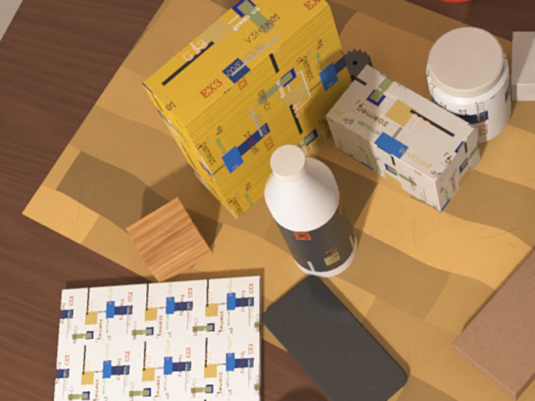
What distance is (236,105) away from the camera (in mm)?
1146

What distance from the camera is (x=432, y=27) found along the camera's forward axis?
1340 millimetres

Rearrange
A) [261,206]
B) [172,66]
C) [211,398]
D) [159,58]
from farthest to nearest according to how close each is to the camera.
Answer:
[159,58]
[261,206]
[211,398]
[172,66]

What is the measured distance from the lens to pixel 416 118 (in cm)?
121.8

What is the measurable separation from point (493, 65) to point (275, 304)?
0.307m

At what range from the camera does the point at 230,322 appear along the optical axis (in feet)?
4.067

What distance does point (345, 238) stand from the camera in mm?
1203

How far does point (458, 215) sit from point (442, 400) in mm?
185

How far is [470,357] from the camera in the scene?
1.165 metres

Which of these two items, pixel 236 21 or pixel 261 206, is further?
pixel 261 206

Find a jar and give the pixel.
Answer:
(471,79)

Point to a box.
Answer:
[405,137]

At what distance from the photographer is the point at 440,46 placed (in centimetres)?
120.3

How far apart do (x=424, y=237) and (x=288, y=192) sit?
0.649ft

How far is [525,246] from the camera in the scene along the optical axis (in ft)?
4.008

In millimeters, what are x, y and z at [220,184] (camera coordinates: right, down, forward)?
(-45, -16, 1223)

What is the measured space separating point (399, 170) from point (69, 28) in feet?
1.426

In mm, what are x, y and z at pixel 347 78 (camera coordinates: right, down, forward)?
(78, -119, 1248)

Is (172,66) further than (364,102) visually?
No
